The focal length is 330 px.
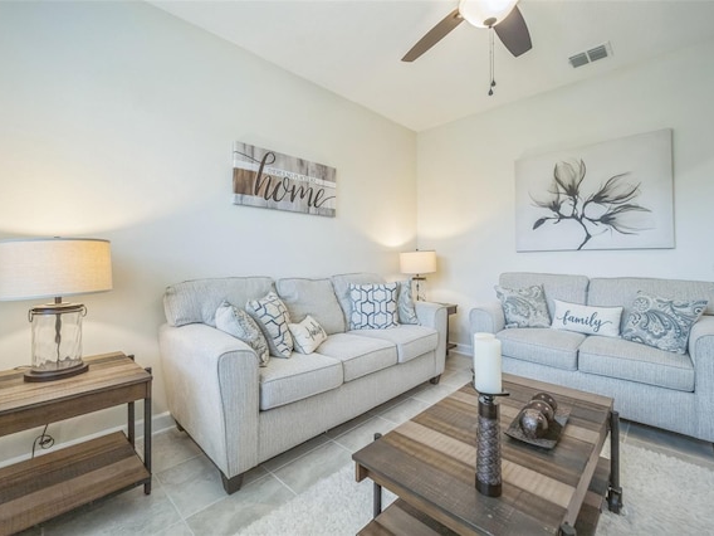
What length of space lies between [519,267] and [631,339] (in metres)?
1.23

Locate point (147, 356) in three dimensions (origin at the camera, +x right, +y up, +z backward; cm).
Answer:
(-134, -57, -214)

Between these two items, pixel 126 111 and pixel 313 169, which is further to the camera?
pixel 313 169

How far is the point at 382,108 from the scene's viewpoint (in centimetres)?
362

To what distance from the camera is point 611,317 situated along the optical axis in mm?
2563

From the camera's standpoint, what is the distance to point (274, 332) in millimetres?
2062

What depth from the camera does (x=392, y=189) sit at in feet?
13.0

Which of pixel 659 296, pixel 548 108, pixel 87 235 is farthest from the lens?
pixel 548 108

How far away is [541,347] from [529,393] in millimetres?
906

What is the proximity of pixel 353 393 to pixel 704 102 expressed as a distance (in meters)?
3.38

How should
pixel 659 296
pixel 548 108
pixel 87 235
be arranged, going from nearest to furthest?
pixel 87 235 → pixel 659 296 → pixel 548 108

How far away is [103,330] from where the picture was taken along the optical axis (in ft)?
6.45

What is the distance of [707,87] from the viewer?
2.54 meters

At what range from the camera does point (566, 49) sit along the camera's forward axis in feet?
8.59

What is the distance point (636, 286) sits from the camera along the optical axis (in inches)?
104

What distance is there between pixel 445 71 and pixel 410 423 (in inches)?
111

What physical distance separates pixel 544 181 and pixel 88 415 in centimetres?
400

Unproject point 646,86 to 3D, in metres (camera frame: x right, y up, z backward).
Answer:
(2.39, 1.50, -2.77)

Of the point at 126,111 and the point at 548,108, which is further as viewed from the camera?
the point at 548,108

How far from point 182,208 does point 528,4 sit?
261cm

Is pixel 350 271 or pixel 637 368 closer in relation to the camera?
pixel 637 368

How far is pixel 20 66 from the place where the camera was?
67.8 inches

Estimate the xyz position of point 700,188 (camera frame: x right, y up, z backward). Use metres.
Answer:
(2.62, 0.61, -2.57)
